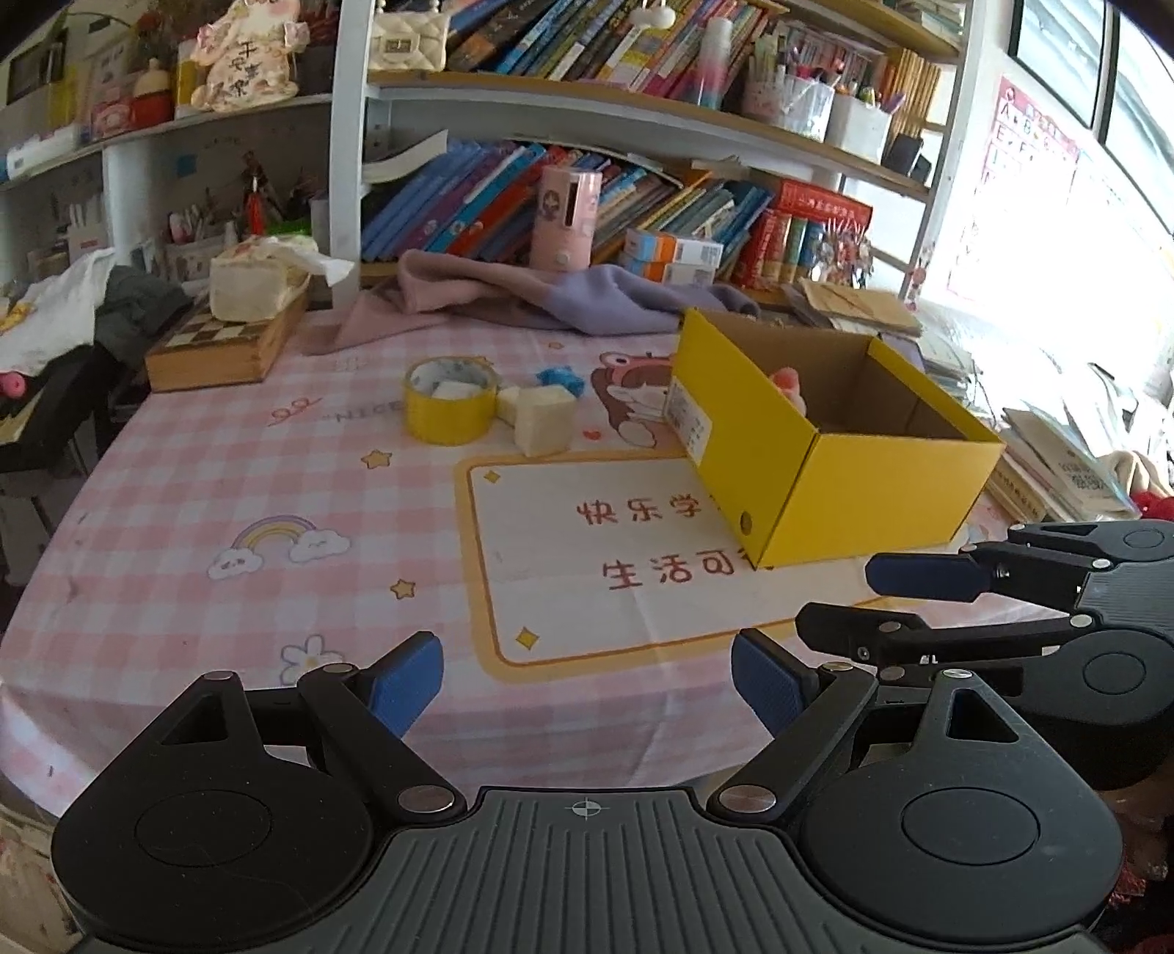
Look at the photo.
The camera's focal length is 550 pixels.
Claim one: the yellow-edged tape roll is bigger than the cardboard box at (886, 465). Claim two: the cardboard box at (886, 465) is bigger than the yellow-edged tape roll. Which claim is true, claim one or claim two?
claim two

For the sentence 'the cardboard box at (886, 465) is ___ than the yellow-edged tape roll', which word would give a correct statement, smaller or bigger?
bigger

I want a half-size crop that excludes the cardboard box at (886, 465). Which half do I discard, right or left?
right

